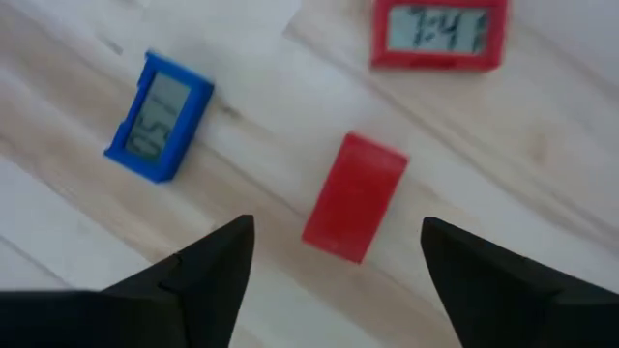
1. Lateral offset direction of the red rectangular block relative to the TCP: left or right?
right
2. How far must the arm move sideways so the gripper is aligned with the pale display in centimeters? Just the number. Positive means left.
8.8
3. How far left or right should I steer the arm to line up with the red clock in centimeters? Just the number. Use signs: + is left.
-5.4
4. How far ahead, along the approach direction, is the pale display from the gripper fingers in centimeters? Just the number.
6.7
